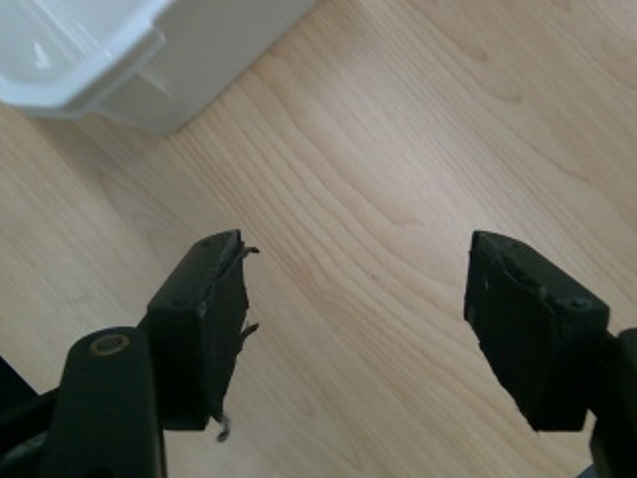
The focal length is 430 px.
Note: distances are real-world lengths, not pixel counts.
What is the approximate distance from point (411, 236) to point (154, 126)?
0.525ft

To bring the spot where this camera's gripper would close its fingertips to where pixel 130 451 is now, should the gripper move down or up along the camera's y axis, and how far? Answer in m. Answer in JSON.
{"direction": "down", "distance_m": 0.018}

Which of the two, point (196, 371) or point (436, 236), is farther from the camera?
point (436, 236)

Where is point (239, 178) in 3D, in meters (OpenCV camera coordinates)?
(-0.048, -0.037, 0.264)

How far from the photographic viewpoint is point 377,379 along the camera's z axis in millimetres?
274

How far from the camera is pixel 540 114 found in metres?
0.261

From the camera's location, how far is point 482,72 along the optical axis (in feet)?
0.850

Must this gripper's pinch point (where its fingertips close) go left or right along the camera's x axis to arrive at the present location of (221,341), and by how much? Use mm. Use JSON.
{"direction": "left", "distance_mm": 28}

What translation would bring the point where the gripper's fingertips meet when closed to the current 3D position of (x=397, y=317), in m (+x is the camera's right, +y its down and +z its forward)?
(0.040, 0.043, 0.159)

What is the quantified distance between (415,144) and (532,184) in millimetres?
77

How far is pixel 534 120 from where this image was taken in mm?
261

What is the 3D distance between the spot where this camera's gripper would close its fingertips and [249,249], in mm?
161

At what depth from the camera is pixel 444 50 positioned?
25.8 centimetres

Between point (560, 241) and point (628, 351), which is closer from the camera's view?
point (628, 351)

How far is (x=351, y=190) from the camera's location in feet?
0.868

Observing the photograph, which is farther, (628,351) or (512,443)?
(512,443)

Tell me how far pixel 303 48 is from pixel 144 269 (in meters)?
0.166

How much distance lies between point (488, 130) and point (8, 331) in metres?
0.323

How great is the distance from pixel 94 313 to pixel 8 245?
6.7 cm

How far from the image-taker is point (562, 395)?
7.2 cm

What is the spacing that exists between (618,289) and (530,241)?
0.065 m

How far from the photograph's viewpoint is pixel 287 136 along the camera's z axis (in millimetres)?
262

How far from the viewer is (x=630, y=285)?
0.884 feet

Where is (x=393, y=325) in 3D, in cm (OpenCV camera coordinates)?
(4.7, 5.4, 27.1)

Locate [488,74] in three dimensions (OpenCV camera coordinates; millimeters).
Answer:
(103, -99, 259)
